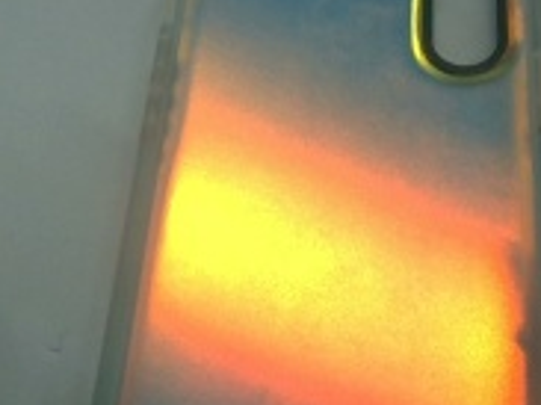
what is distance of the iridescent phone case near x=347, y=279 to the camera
4.7 inches

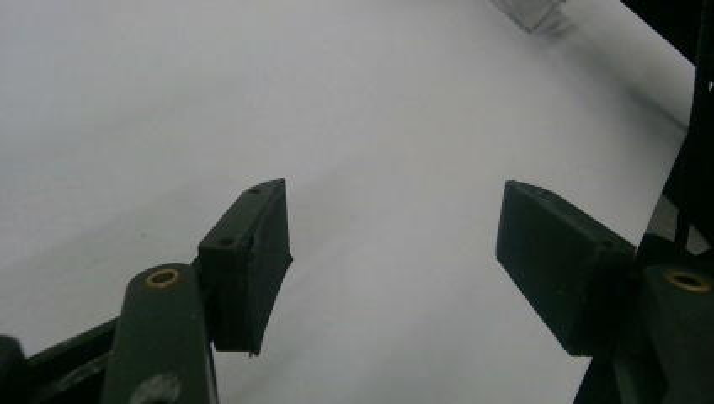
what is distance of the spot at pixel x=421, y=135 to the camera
8.9 inches

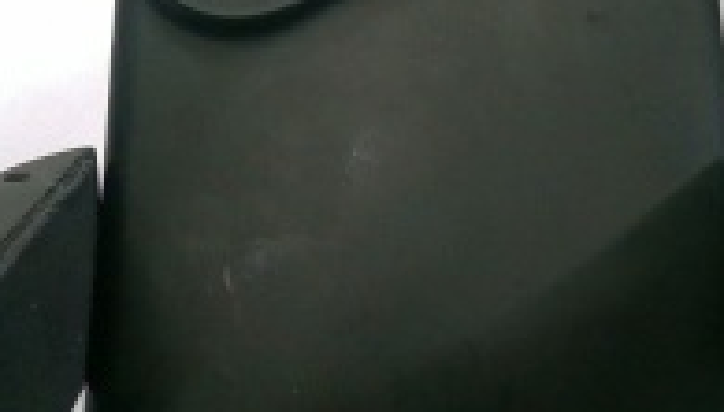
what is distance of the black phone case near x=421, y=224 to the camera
3.4 inches

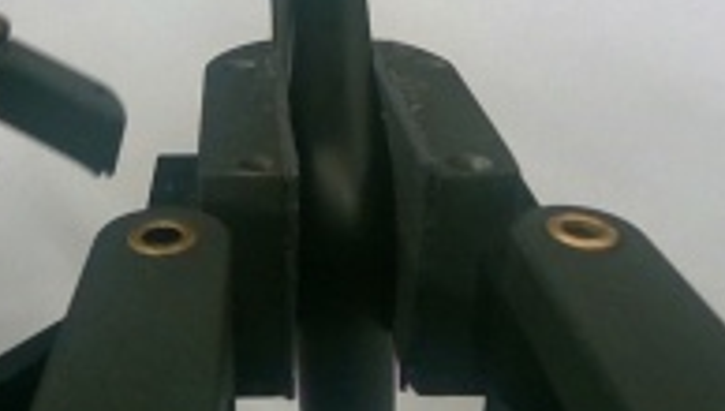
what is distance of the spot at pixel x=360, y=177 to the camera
3.6 inches

